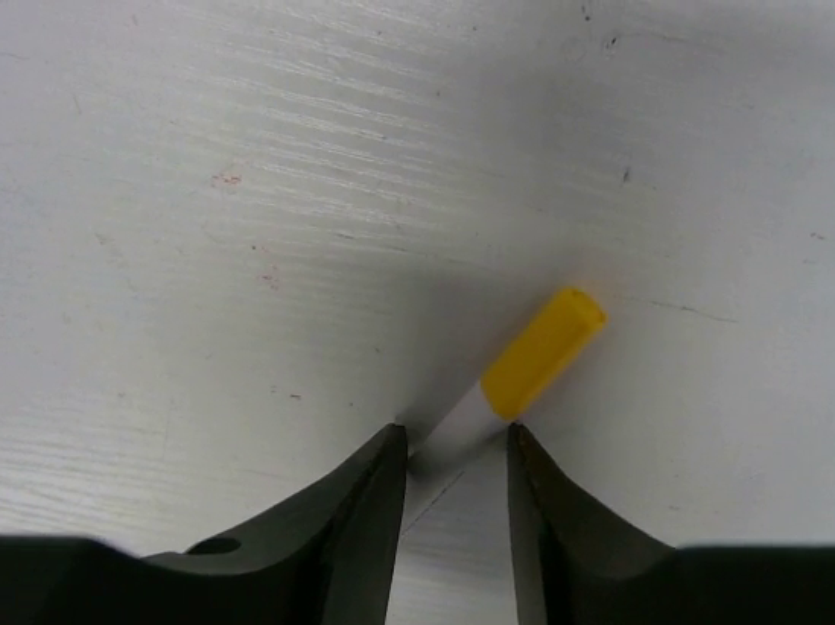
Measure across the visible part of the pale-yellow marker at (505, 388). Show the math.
Actual size ≈ 1.2 cm
Endpoints: (487, 371), (526, 407)
Size in the image = √((526 - 487)² + (407 - 371)²) = 53 px
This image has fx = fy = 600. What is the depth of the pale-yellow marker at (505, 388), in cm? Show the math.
Distance = focal length · actual size / size in the image = 600 · 1.2 / 53 = 13.6 cm
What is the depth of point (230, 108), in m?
0.110
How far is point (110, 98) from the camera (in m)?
0.110
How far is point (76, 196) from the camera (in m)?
0.121
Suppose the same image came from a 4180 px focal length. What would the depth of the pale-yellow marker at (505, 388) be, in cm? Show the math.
Distance = focal length · actual size / size in the image = 4180 · 1.2 / 53 = 94.6 cm
